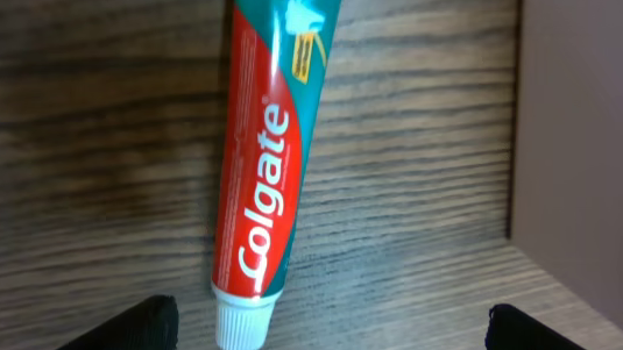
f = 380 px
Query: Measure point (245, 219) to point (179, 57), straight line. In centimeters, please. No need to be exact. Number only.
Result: 5
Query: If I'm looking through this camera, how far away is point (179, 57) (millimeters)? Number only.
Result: 104
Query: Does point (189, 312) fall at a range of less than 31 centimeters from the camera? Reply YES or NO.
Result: YES
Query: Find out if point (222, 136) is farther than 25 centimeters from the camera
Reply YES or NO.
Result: NO
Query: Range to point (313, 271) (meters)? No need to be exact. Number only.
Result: 0.13
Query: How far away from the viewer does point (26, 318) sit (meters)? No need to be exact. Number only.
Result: 0.12
